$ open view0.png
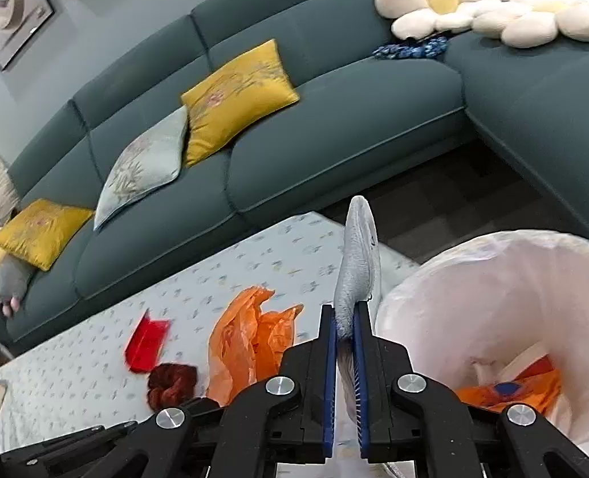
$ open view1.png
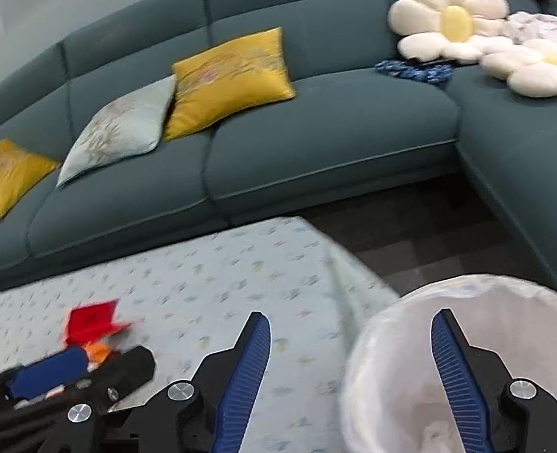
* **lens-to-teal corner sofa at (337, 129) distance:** 90.3 cm.
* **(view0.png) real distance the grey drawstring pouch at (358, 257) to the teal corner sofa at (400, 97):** 84.1 cm.
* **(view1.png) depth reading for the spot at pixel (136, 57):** 135.5 cm.
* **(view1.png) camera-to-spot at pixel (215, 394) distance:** 8.4 cm.
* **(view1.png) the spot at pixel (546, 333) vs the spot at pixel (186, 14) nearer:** The spot at pixel (546, 333).
